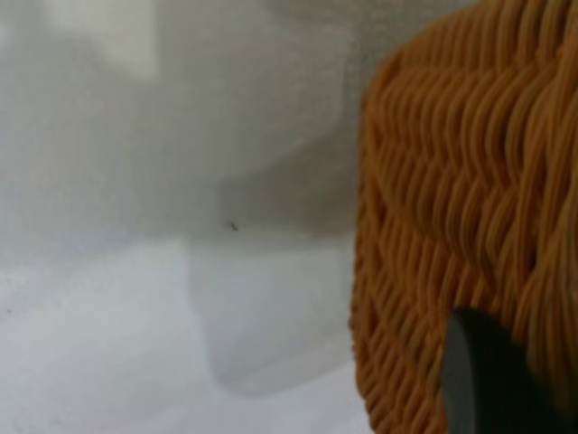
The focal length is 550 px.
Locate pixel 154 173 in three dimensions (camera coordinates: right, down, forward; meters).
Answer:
(-0.052, -0.018, 0.204)

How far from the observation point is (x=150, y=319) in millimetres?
223

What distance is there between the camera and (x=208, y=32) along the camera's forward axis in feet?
0.65

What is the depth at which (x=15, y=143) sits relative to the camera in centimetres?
17.7

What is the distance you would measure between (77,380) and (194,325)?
0.161ft

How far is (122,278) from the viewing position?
0.693ft

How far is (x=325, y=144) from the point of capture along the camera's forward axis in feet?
0.78

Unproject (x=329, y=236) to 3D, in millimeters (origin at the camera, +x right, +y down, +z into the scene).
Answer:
(16, 6, 258)

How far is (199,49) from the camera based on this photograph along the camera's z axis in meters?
0.20

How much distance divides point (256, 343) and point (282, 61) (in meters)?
0.13

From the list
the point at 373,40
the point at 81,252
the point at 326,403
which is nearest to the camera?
the point at 81,252

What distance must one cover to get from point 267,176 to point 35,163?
0.09 metres

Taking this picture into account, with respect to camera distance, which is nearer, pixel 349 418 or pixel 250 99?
pixel 250 99

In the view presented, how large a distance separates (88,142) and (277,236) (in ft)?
0.29

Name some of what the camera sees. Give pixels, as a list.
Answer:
- woven wall [452,181]

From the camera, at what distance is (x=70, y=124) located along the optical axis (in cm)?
18.3

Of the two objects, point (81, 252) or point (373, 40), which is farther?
point (373, 40)

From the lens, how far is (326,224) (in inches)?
10.01
